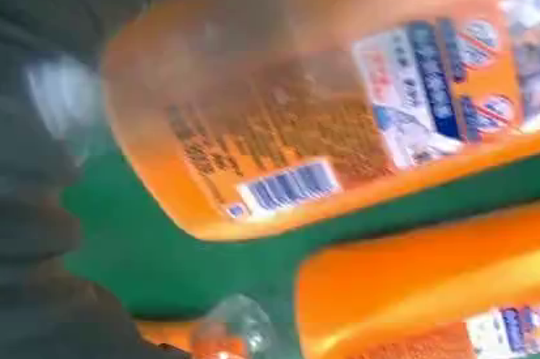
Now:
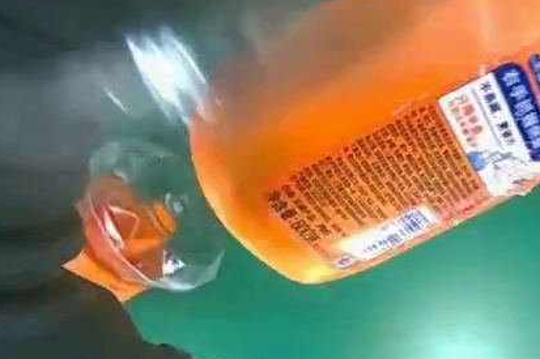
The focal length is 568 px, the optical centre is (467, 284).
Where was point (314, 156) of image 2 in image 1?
[389, 344]
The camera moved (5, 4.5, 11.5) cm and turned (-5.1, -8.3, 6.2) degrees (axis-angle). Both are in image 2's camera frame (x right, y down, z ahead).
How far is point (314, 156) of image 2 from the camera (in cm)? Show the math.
Same point in image 1: (389, 344)
Lens distortion: small
Corrected for the turn = (389, 344) rotated by (5.1, 8.3, -6.2) degrees = (476, 296)
Shift in x = 476 - 314 = 162 px
Pixels from centre = 476 - 467 = 9 px
Depth = (focal length * move right - pixels from centre * move ahead) / shift = (568 * 5 - 9 * 11.5) / 162 = (2840 - 103.5) / 162 = 2736.5 / 162 = 16.9 cm
